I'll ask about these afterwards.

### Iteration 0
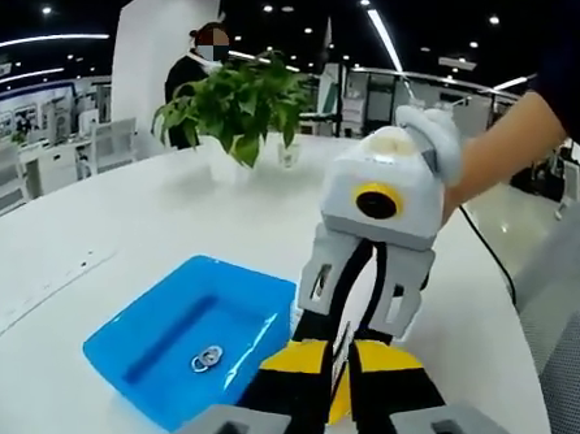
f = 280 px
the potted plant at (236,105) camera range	0.567 metres
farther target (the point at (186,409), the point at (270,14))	the point at (270,14)
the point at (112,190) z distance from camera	0.665 metres

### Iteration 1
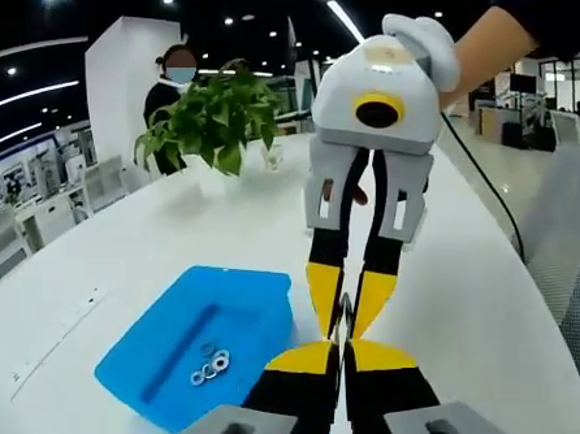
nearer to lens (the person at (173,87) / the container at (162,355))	the container
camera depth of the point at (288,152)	1.166 metres
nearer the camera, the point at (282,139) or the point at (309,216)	the point at (309,216)
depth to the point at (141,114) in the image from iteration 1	2.701 metres
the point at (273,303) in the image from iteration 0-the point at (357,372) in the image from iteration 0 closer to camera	the point at (357,372) in the image from iteration 0
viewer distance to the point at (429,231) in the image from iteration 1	0.362 metres
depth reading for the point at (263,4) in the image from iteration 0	3.334 metres
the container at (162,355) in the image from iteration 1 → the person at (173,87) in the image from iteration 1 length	1.533 metres
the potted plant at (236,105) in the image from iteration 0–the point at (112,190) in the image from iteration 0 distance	0.434 metres
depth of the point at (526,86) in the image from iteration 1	3.184 metres
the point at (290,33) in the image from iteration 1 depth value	1.658 metres
